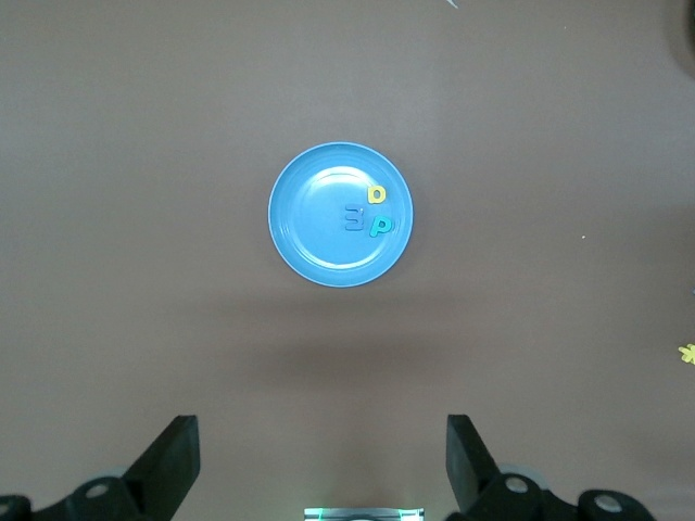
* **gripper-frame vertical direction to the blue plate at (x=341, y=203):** up
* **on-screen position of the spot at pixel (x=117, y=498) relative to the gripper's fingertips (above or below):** below
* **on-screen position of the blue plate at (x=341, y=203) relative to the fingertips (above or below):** above
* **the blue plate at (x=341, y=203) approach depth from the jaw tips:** 17 in
